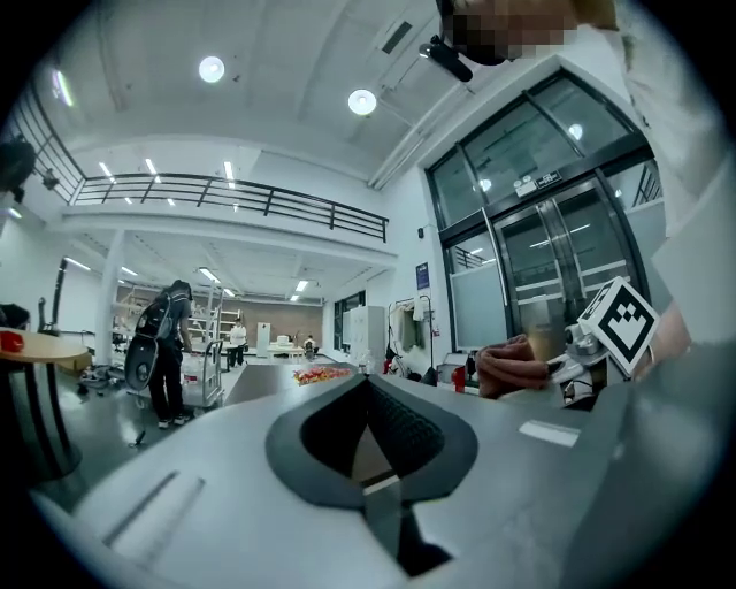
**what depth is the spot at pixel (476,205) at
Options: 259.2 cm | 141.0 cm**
259.2 cm

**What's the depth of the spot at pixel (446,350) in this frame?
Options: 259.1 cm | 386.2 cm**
259.1 cm

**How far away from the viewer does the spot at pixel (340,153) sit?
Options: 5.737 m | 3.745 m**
3.745 m

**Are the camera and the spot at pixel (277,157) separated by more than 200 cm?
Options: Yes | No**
Yes

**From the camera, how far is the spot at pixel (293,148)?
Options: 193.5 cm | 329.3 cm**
329.3 cm

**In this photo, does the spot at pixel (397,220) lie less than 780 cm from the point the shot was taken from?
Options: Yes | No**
Yes

